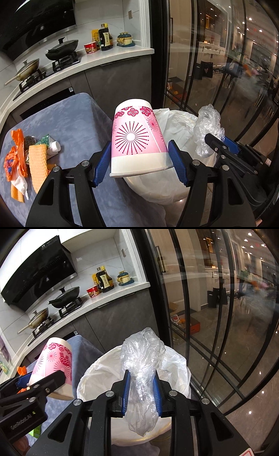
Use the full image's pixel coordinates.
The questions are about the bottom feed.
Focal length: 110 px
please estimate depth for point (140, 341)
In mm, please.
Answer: Looks like 129 mm.
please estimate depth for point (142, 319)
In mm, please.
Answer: Looks like 860 mm.
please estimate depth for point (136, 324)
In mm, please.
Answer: Looks like 873 mm.
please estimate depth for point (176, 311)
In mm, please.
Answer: Looks like 653 mm.
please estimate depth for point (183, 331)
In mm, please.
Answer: Looks like 674 mm.
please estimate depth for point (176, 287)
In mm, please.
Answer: Looks like 524 mm.
